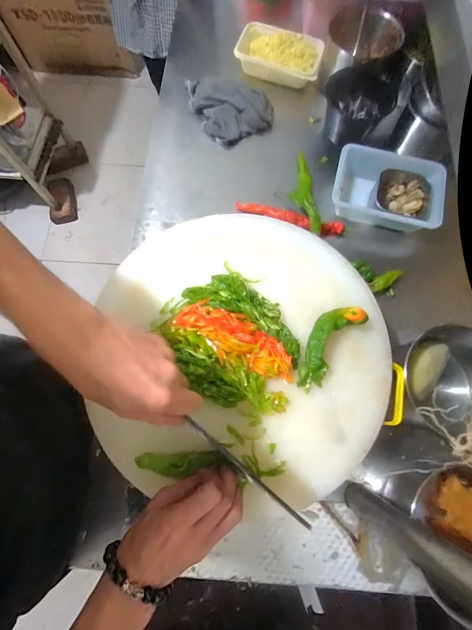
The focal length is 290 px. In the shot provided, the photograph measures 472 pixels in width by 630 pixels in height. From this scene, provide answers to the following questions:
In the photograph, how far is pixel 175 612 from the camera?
1.759 ft

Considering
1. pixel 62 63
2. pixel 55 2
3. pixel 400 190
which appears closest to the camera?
pixel 400 190

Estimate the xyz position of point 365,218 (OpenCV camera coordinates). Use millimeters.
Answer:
(256, -191, 569)

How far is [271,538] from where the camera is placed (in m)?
0.435

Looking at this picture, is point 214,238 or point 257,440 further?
point 214,238

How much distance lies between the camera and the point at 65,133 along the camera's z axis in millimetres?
1506

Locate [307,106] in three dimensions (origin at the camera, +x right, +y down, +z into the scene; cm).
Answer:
(16.8, -49.2, 68.1)

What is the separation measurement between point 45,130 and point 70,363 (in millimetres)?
1585

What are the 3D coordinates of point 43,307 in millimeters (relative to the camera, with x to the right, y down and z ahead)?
(-148, -5, 222)

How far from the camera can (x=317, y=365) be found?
37.5 centimetres

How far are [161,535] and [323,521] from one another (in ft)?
0.955

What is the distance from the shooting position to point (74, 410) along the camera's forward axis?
413 millimetres

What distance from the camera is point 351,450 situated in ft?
1.186

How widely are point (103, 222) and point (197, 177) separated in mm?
1114

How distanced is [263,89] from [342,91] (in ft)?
0.597

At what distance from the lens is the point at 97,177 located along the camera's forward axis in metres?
1.514

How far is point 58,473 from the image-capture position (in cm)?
37.6

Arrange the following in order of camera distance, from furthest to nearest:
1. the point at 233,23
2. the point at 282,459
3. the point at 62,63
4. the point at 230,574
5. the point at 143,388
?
the point at 62,63
the point at 233,23
the point at 230,574
the point at 282,459
the point at 143,388

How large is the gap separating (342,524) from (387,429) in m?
0.162

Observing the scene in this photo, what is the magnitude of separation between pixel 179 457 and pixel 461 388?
1.374 ft

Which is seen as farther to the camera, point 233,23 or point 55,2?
point 55,2

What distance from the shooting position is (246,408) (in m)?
0.374

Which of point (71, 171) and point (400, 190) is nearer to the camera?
point (400, 190)
